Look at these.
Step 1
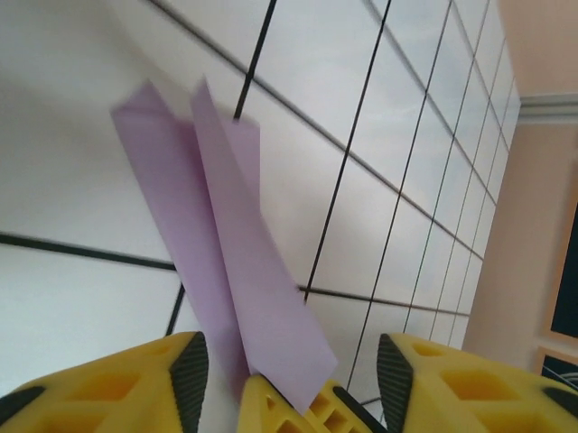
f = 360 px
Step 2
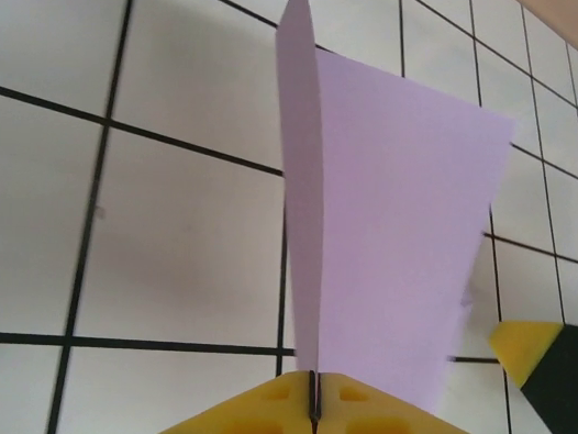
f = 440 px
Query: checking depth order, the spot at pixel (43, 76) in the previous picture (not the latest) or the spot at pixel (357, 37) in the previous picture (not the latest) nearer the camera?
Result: The closer one is the spot at pixel (43, 76) in the previous picture (not the latest).
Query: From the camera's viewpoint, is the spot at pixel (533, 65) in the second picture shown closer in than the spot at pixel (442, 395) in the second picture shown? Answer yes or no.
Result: no
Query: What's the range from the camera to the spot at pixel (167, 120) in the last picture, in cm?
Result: Looks like 22.6 centimeters.
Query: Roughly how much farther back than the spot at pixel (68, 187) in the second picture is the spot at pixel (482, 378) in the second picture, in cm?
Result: Estimated 11.1 centimeters.
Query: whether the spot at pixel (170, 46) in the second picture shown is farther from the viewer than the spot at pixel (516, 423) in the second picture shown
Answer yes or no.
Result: no
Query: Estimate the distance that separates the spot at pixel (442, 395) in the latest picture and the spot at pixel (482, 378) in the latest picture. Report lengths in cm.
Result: Around 4.7 centimeters, point to point.
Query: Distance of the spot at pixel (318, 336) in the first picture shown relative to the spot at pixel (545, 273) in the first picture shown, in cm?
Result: It comes to 64.4 centimeters.
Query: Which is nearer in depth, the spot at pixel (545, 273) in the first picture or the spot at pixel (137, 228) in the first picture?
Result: The spot at pixel (137, 228) in the first picture is nearer the lens.
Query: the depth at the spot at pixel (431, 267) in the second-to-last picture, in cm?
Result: About 42.7 centimeters.
